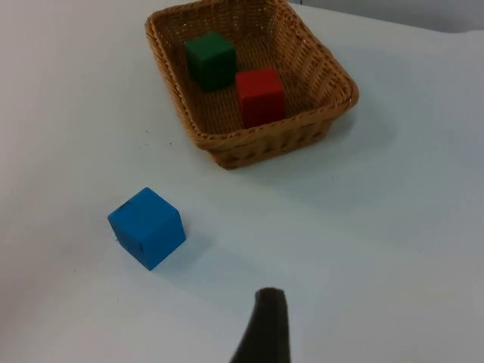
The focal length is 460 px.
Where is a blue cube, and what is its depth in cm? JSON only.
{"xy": [147, 226], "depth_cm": 42.4}
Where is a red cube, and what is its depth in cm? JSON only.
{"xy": [259, 87], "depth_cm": 52.1}
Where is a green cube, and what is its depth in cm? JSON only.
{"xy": [210, 53], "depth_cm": 57.3}
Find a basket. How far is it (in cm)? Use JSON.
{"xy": [269, 35], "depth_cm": 66.5}
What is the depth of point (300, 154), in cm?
53.8
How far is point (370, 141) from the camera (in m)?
0.543
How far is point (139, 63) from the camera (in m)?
0.679
